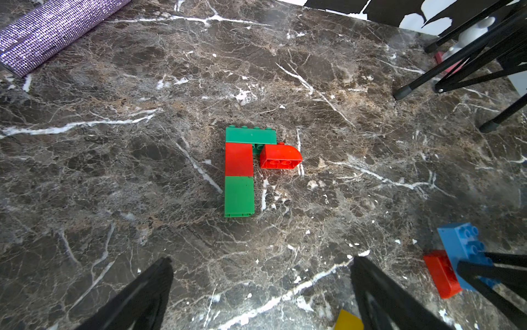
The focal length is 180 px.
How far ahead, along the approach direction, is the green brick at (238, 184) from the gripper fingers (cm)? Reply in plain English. The green brick at (238, 184): 10.7 cm.
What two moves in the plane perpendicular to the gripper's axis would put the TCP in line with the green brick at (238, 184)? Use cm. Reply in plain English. Go 2.2 cm to the left and 2.6 cm down.
